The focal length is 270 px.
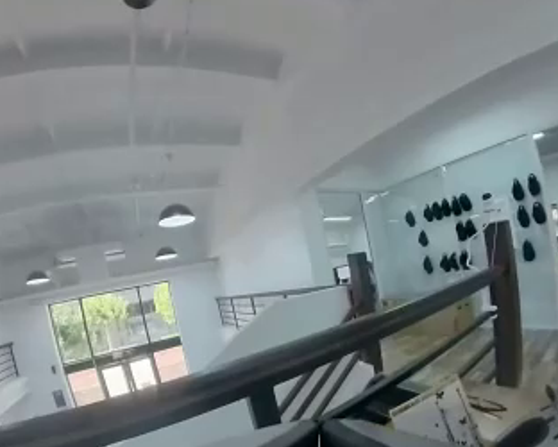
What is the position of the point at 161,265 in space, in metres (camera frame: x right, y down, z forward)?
(-2.612, 0.851, 5.825)

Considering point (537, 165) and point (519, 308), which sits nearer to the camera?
point (519, 308)

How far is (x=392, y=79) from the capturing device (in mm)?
2008

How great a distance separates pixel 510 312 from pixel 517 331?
0.169 meters

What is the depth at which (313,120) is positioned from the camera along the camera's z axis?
292.7cm

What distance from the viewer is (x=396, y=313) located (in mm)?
740

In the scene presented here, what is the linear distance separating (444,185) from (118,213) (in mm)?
6076

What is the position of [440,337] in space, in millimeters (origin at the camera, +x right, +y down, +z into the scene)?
(2209, 1480, 3045)

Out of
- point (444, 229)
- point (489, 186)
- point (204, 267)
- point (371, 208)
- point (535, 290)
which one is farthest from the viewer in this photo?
point (204, 267)

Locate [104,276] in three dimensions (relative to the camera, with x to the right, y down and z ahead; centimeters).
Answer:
(-368.2, 94.5, 522.0)

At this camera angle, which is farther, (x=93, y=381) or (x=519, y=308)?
(x=93, y=381)

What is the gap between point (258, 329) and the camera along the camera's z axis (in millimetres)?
2051

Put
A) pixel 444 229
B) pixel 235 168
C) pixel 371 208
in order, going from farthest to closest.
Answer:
1. pixel 235 168
2. pixel 371 208
3. pixel 444 229

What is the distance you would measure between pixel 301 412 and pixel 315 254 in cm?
209.0

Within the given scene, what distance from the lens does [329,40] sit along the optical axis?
2.583 metres

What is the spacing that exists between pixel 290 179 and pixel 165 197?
137.33 inches

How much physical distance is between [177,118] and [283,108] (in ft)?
5.280

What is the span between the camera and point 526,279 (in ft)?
7.953

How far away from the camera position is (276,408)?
519 mm

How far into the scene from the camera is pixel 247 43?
2943mm

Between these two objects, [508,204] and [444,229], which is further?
[444,229]

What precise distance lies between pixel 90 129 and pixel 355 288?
13.384ft

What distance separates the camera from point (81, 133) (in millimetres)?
3573
